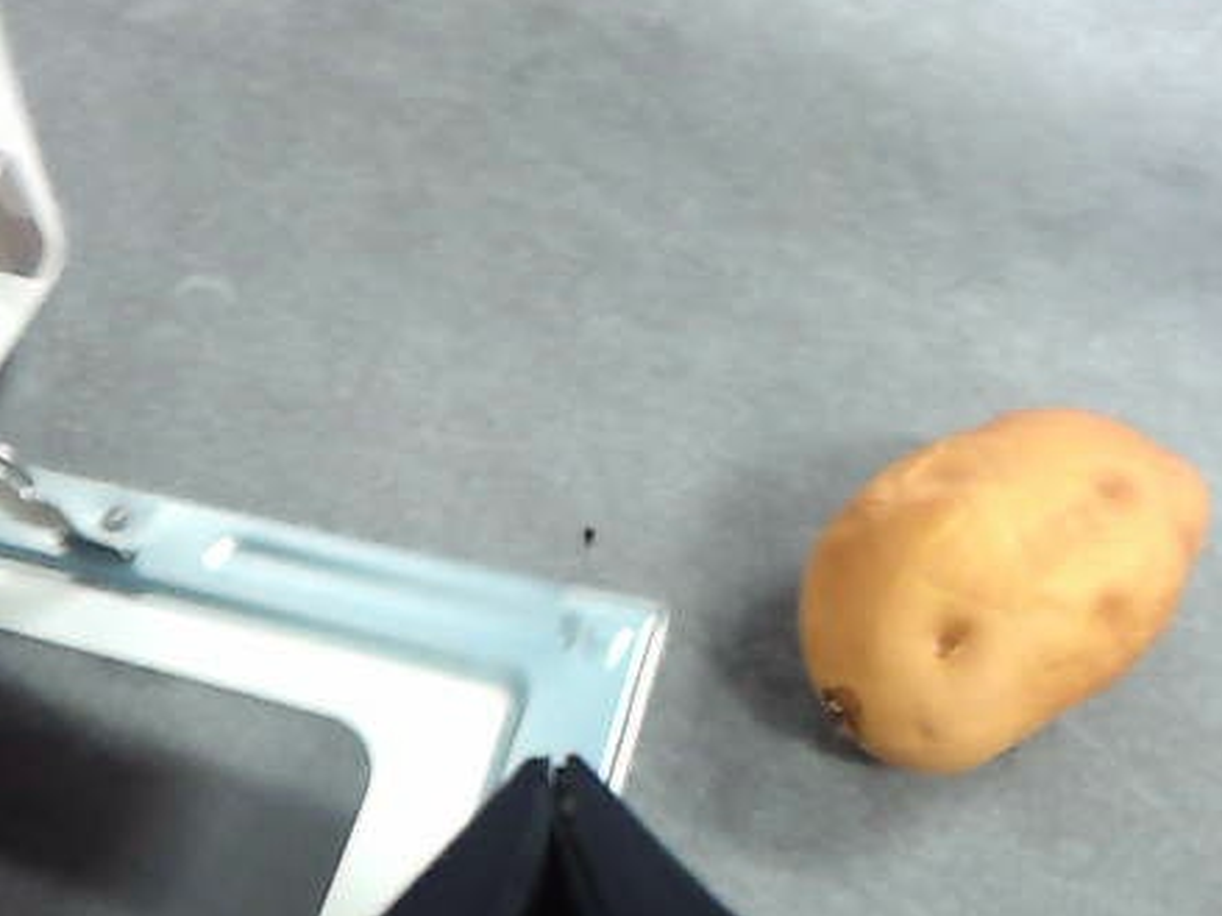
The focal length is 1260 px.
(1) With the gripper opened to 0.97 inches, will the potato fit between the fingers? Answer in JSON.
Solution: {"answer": false}
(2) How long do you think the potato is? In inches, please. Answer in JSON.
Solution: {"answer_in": 3.6}
